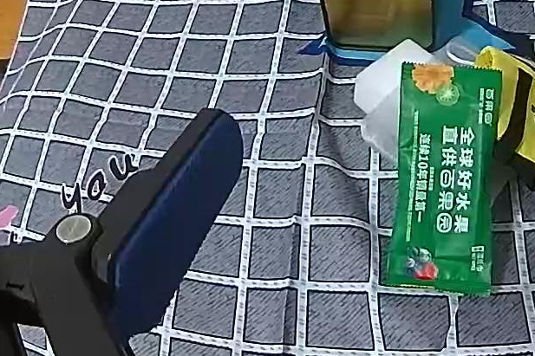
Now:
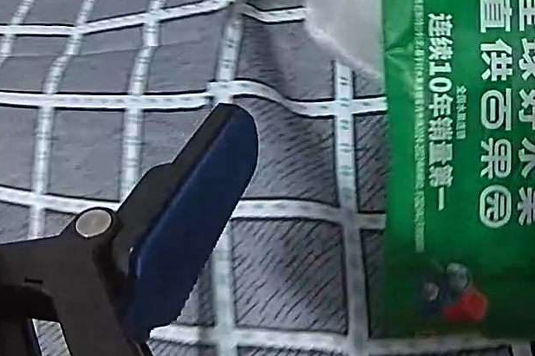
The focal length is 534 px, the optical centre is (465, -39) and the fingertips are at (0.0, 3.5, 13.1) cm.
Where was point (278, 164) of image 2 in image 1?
[339, 199]
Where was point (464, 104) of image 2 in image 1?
[432, 175]
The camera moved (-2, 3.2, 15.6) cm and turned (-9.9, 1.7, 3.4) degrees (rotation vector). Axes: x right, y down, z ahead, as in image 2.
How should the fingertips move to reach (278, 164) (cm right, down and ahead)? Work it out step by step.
Same point in image 1: (339, 199)
Lens distortion: large, but it mostly cancels out here
With the camera's turn undone = (339, 199) rotated by (9.9, -1.7, -3.4) degrees = (341, 104)
Disparity in x = 341 - 278 = 63 px
Pixels from centre = 341 - 465 = -124 px
Depth = (focal length * move right - pixels from centre * move ahead) / disparity = (534 * (-2) - (-124) * 15.6) / 63 = (-1068 - (-1934.4)) / 63 = 866.4 / 63 = 13.8 cm
Right of the camera: about -5.3 cm
Down from the camera: about 5.7 cm
Offset = (right, down, depth) - fingertips = (-5.3, 5.7, 13.8) - (0.0, 3.5, 13.1) = (-5.3, 2.2, 0.7) cm
If I closed now, would that point be between the fingertips? no
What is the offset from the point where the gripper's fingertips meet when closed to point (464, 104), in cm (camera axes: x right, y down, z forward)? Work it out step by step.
Same point in image 1: (432, 175)
Lens distortion: too large to triangulate
Depth: about 12.3 cm
Right of the camera = (x - centre x) * depth / focal length = (464 - 465) * 12.3 / 534 = 0.0 cm
Down from the camera = (y - centre y) * depth / focal length = (104 - (-39)) * 12.3 / 534 = 3.3 cm
Offset = (right, down, depth) - fingertips = (0.0, 3.3, 12.3) - (0.0, 3.5, 13.1) = (0.0, -0.2, -0.8) cm
If I closed now, would that point be between the fingertips? yes
